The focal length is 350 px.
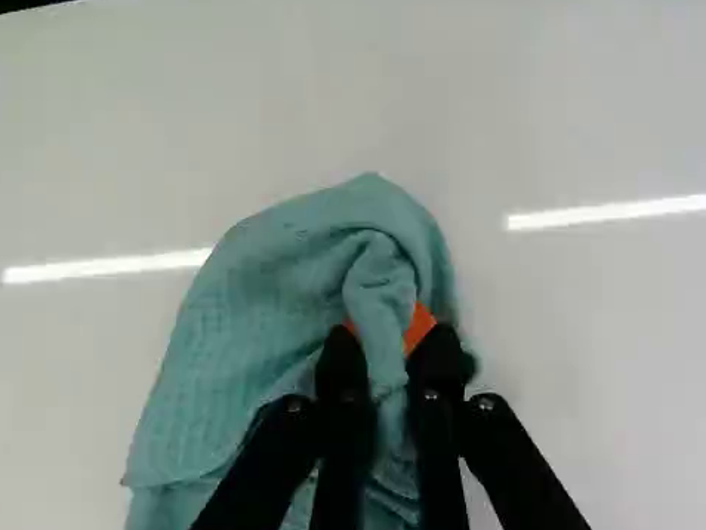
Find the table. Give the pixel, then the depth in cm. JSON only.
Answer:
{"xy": [37, 406], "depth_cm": 21.9}

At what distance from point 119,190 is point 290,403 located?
0.215 m

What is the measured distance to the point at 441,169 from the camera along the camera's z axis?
0.775 feet

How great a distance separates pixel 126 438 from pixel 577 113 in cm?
35.4

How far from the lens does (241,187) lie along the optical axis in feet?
0.816

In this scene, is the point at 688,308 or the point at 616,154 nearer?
the point at 688,308

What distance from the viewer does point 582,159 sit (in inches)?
8.93

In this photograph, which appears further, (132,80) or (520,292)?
(132,80)

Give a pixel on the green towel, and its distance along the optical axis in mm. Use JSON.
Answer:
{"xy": [239, 359], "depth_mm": 195}

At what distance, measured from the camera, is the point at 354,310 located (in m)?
0.162

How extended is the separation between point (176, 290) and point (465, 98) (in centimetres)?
23.9

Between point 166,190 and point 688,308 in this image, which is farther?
point 166,190

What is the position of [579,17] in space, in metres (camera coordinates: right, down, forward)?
(0.187, -0.205, 0.264)

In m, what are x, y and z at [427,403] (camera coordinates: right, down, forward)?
(0.026, 0.048, 0.123)

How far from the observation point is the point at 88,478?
0.667 ft

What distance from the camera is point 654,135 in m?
0.226

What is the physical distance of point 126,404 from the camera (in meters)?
0.213

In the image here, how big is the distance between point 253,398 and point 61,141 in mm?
246

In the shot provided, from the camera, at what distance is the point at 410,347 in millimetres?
154
